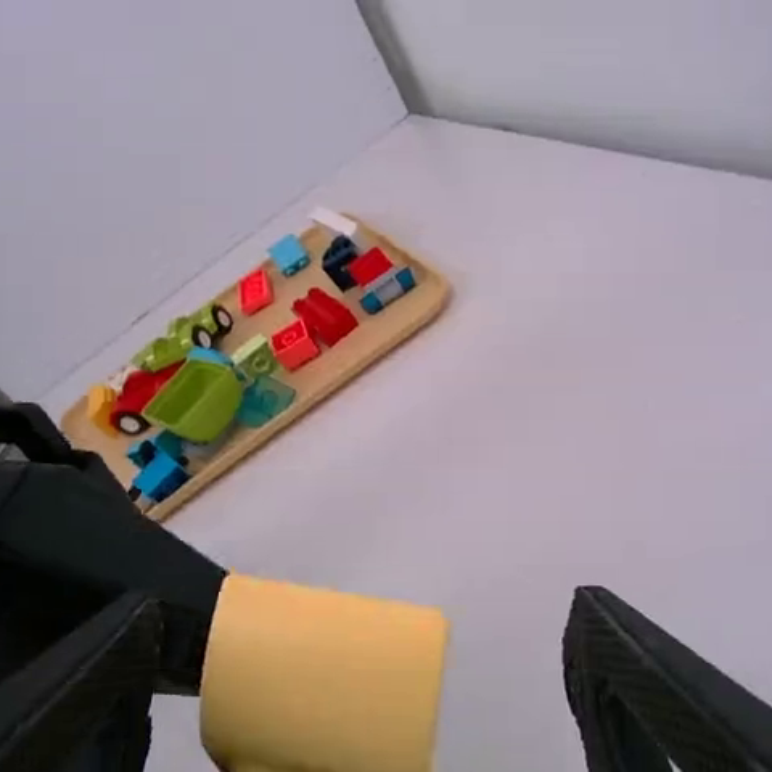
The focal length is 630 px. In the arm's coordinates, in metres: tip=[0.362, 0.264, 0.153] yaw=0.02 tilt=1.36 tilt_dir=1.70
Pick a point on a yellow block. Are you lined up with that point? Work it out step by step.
Yellow block: at (320, 677)
Where the gripper would land if it went straight down: (366, 624)
Offset right in the image ≈ 0.000 m
Offset up in the image ≈ -0.013 m
Image right, in the arm's axes = (cos(yaw), sin(yaw)) = (cos(0.02), sin(0.02)) = (1.000, 0.020)
Image up, in the arm's axes = (-sin(yaw), cos(yaw)) = (-0.020, 1.000)
Move = offset right · image right + offset up · image up = 0.000 · (1.000, 0.020) + (-0.013) · (-0.020, 1.000) = (0.000, -0.013) m
New position = tip + move = (0.362, 0.264) + (0.000, -0.013) = (0.362, 0.251) m
Length of the move = √(0.000² + (-0.013)²) = 0.013 m
Lined up (within 0.02 m)? 0.013 < 0.02, so yes
